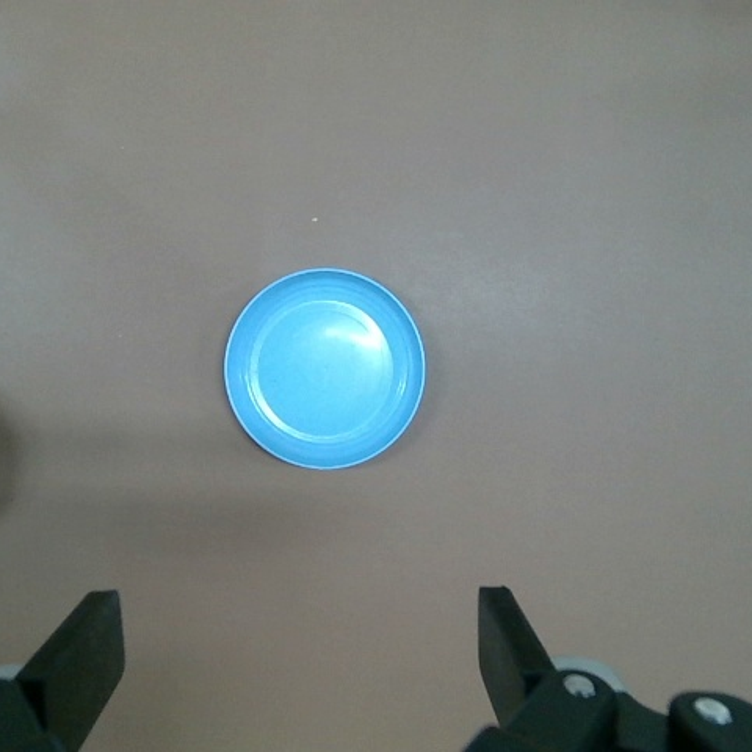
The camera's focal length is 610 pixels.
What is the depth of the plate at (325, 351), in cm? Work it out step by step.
Actual size ≈ 19.7 cm
Opposite edges: (254, 439), (395, 298)
Apparent size = √((395 − 254)² + (439 − 298)²) = 199 px
Depth = focal length × actual size / apparent size = 610 × 19.7 / 199 = 60.4 cm
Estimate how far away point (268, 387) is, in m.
0.61
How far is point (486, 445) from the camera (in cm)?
62.2
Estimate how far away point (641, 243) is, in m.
0.61
